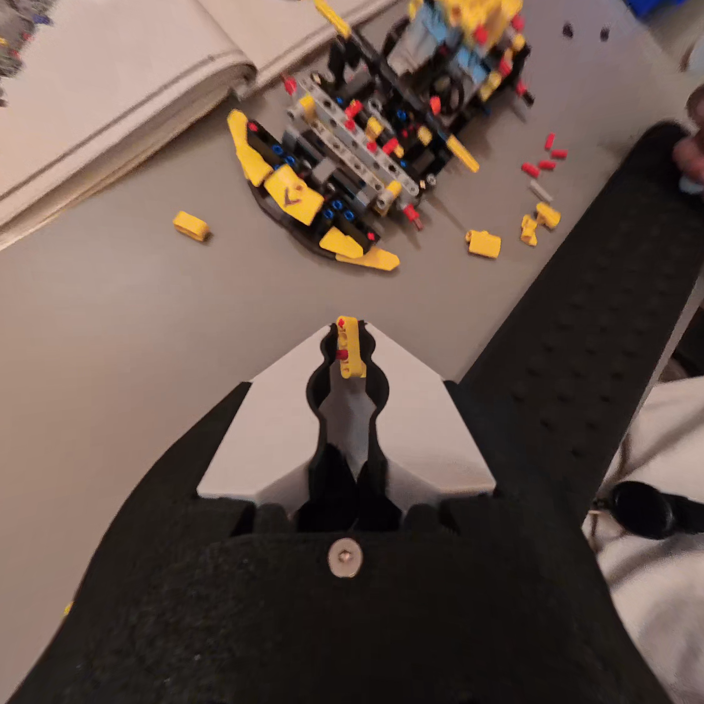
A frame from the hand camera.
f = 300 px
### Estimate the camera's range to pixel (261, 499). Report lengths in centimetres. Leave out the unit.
6.3

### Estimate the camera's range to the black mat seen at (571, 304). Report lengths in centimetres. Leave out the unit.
20.0

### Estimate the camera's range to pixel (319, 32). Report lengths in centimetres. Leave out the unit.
19.3

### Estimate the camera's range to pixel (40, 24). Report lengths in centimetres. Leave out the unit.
13.7

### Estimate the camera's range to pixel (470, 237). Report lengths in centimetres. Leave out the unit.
20.3

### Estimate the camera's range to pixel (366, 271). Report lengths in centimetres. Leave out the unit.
18.2

